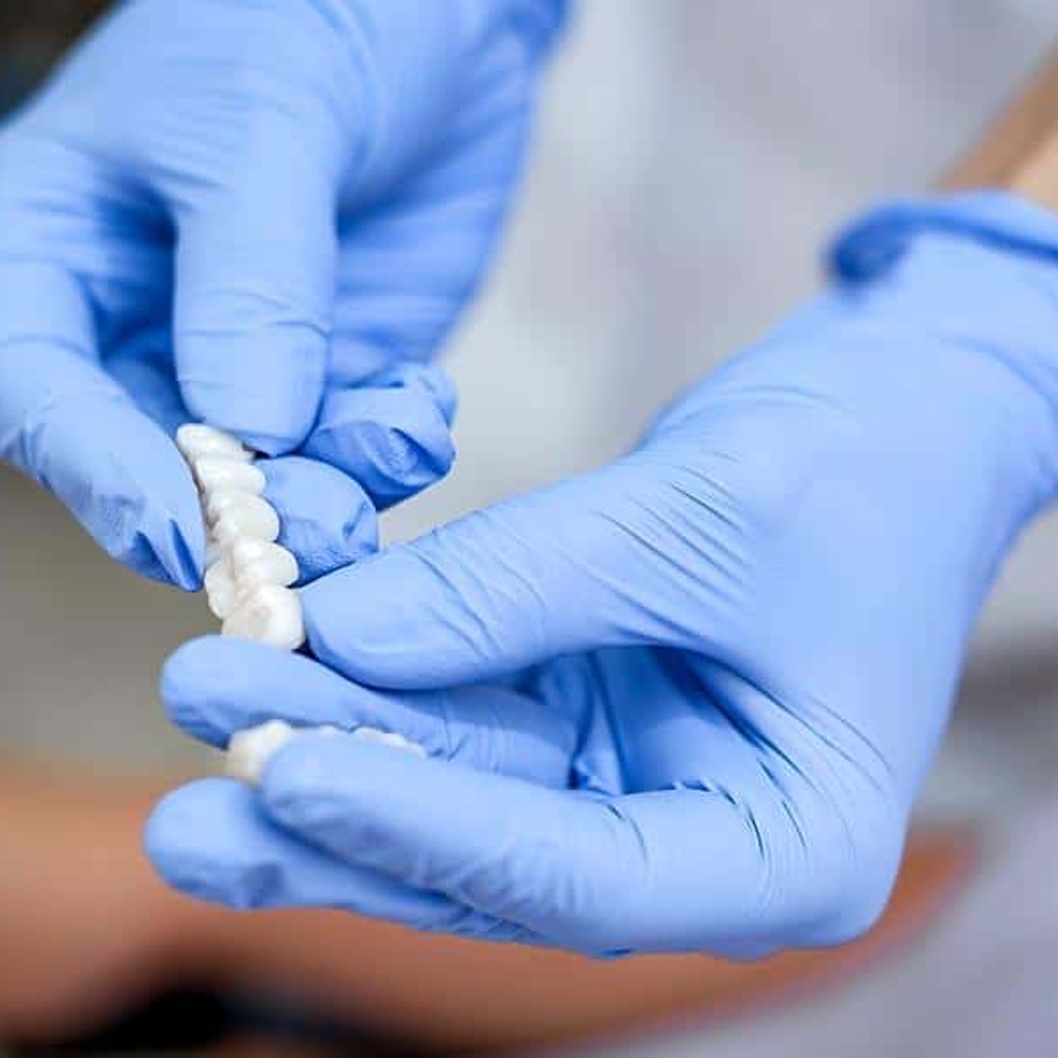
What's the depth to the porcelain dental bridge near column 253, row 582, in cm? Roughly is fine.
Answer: ~37 cm
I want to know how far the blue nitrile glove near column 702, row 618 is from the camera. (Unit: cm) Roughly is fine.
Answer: ~38 cm
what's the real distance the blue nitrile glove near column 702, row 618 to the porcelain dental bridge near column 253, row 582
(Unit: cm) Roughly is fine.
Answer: ~7 cm
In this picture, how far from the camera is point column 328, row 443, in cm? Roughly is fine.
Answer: ~39 cm
